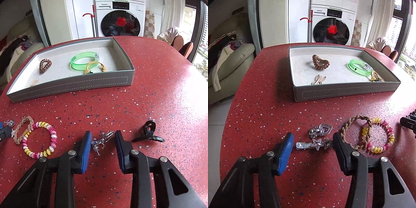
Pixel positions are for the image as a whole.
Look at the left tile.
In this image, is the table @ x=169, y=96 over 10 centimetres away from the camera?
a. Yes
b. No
a. Yes
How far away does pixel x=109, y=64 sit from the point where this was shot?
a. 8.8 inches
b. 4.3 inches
a. 8.8 inches
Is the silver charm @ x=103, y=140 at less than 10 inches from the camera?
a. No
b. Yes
b. Yes
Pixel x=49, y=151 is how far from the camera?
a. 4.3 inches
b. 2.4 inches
a. 4.3 inches
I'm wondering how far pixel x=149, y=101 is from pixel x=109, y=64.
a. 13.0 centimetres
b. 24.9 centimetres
a. 13.0 centimetres
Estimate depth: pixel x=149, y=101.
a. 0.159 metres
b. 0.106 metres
a. 0.159 metres
